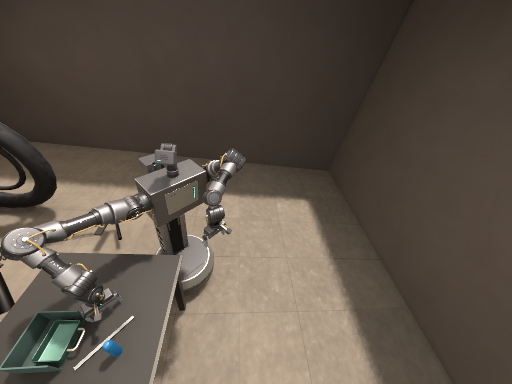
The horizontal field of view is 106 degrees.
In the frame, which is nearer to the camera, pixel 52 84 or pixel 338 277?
pixel 338 277

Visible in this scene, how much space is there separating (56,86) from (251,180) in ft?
9.59

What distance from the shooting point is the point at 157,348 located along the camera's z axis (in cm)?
87.3

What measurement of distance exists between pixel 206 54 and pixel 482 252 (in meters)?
3.38

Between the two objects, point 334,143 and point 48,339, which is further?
point 334,143

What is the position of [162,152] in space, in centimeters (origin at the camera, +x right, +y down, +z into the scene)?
(-45.3, -19.1, 93.3)

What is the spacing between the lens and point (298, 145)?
3.40 m

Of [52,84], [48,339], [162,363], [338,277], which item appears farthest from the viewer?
[52,84]

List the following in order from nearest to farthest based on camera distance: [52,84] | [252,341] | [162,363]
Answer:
[162,363]
[252,341]
[52,84]

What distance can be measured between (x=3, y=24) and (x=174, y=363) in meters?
3.89

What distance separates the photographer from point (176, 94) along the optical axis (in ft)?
8.94

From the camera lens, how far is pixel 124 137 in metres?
3.09

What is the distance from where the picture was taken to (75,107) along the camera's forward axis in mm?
2749

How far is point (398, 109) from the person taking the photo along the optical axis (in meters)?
2.33

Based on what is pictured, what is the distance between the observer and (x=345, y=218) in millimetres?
2887

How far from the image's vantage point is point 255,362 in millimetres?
1504

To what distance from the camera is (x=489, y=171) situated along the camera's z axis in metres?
1.48

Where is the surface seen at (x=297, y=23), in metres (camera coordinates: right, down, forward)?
(0.496, -2.014, 2.299)

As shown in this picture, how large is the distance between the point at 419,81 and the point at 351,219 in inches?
72.18

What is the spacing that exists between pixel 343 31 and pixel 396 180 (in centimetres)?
194.1

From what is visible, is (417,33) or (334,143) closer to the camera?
(417,33)

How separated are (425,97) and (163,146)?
258.1cm

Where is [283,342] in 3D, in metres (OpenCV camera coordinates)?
(0.233, 1.273, 1.628)
